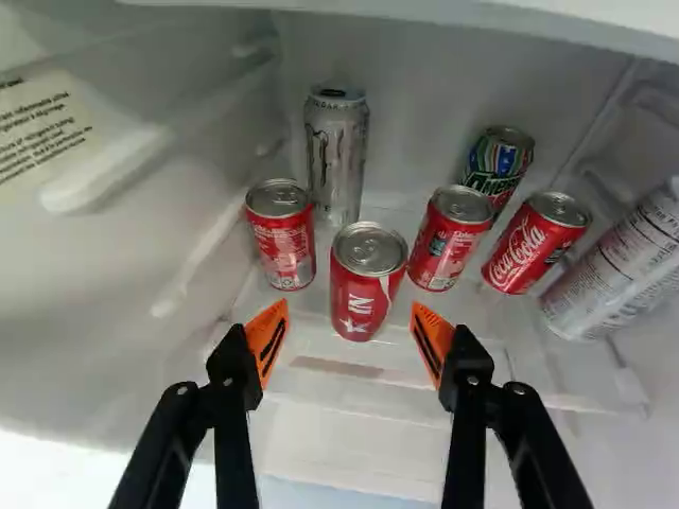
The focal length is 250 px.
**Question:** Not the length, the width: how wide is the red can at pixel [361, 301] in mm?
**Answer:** Around 51mm

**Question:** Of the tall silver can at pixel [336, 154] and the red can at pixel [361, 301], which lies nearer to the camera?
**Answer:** The red can

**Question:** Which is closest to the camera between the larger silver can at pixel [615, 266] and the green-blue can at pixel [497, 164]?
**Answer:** The larger silver can

